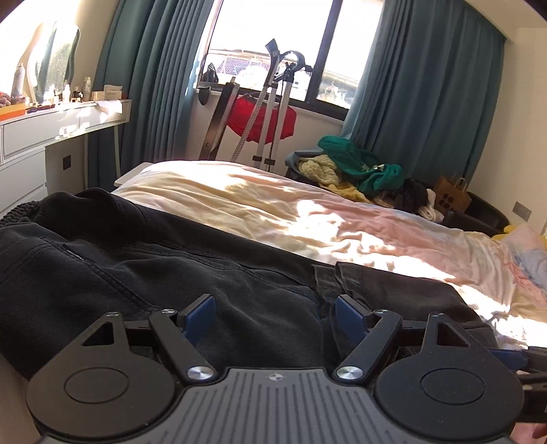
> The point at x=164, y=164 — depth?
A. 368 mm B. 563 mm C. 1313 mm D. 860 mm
B.
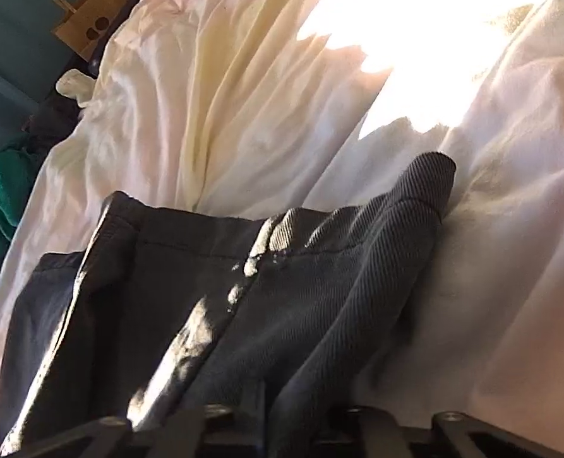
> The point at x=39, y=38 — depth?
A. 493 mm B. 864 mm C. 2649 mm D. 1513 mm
D.
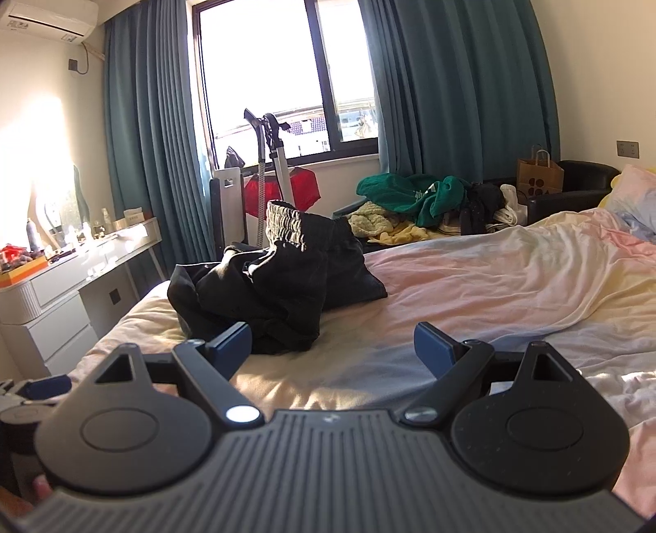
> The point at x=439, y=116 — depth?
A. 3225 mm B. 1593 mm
B.
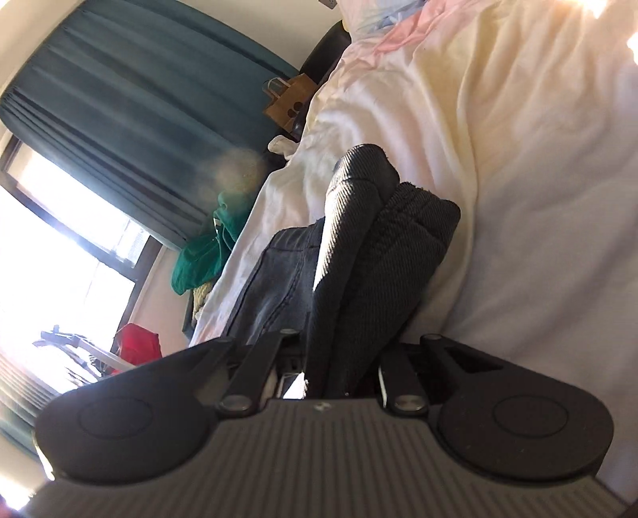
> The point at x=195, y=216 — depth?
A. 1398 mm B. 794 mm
A.
